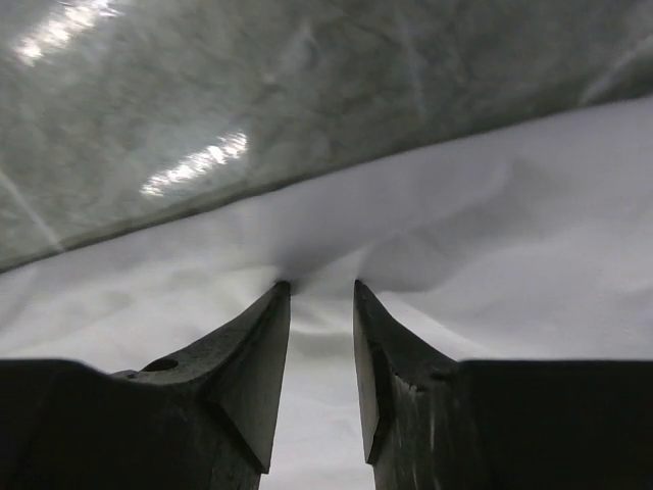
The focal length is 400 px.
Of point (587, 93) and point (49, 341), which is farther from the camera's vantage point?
point (49, 341)

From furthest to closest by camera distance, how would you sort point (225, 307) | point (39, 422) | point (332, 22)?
point (225, 307) → point (332, 22) → point (39, 422)

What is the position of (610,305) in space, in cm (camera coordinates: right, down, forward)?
(10.0, 2.3, 14.4)

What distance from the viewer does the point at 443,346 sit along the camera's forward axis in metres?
0.163

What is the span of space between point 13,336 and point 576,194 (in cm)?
22.1

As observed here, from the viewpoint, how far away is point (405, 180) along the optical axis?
11.7 centimetres

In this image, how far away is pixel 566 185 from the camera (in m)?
0.115

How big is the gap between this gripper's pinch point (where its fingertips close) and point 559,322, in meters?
0.091

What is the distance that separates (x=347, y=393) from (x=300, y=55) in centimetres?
14.7

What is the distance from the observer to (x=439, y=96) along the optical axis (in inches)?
4.09

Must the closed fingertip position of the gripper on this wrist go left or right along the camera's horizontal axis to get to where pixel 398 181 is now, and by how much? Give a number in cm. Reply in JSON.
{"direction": "right", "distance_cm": 2.4}

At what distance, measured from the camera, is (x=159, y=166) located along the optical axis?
0.381ft

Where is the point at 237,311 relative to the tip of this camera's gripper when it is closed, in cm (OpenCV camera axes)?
(-3.2, 0.8, 0.5)

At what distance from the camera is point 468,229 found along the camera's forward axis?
0.125 m

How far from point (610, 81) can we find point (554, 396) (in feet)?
0.339

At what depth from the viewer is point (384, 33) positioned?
9.3 centimetres

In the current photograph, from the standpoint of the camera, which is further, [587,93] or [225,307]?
[225,307]

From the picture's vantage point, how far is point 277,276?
143 millimetres

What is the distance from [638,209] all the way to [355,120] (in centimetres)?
9.2

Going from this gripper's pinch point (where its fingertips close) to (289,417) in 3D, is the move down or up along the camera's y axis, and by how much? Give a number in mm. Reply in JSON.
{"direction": "down", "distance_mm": 67}

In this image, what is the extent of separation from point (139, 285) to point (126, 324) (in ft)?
0.079

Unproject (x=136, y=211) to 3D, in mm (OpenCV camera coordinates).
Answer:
(-63, -10, 127)

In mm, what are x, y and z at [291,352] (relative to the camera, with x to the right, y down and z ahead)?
(-18, 46, 168)

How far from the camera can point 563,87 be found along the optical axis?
10.3 centimetres

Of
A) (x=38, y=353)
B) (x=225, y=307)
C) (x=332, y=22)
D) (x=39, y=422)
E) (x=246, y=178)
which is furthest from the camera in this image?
(x=38, y=353)

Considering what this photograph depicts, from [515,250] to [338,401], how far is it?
11.1 centimetres
